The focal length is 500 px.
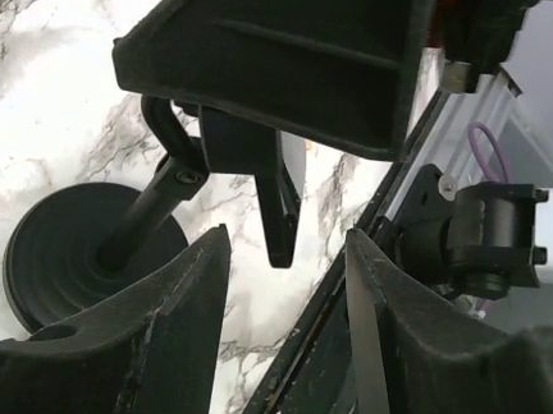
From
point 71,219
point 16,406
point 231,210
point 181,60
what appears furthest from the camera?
point 231,210

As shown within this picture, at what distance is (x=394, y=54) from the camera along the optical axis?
4.08 inches

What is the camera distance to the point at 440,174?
0.54 m

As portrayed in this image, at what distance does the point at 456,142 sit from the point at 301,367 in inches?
12.35

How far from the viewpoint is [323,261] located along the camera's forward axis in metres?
0.45

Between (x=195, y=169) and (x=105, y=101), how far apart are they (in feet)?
0.59

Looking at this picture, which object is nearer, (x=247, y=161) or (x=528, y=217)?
(x=247, y=161)

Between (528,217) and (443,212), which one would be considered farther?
(443,212)

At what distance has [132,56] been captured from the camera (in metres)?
0.13

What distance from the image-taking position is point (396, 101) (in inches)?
4.23

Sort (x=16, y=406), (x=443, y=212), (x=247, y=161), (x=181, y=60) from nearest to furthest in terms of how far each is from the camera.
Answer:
(x=16, y=406) < (x=181, y=60) < (x=247, y=161) < (x=443, y=212)

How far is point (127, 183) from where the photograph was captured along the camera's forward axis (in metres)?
0.37

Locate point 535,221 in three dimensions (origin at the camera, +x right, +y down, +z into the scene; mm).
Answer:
(189, 11, 354)

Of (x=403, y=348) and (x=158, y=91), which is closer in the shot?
(x=403, y=348)

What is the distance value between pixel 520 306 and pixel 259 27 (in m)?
0.56

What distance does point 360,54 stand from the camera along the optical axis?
4.21 inches

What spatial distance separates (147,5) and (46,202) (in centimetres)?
17.9

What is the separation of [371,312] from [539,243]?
0.31 m

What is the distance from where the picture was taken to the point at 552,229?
1.137 ft

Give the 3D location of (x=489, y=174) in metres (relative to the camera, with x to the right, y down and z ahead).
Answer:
(0.254, -0.039, 0.581)

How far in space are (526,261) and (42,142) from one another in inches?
13.63

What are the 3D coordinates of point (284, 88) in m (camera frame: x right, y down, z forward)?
(0.002, -0.030, 0.124)

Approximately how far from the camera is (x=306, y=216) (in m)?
0.44
